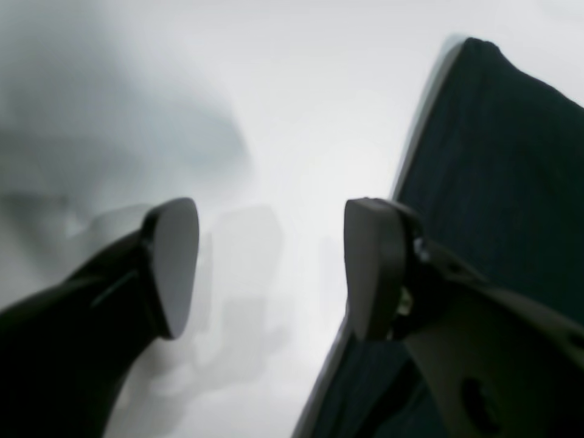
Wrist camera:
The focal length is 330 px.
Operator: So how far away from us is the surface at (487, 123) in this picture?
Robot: 18.0 cm, roughly.
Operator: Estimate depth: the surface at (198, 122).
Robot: It's 15.6 cm away.
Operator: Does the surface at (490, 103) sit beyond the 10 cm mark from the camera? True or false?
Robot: true
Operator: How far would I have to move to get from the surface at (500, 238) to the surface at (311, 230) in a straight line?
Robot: About 10.9 cm apart.
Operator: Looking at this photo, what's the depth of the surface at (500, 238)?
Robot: Somewhere near 18.9 cm.
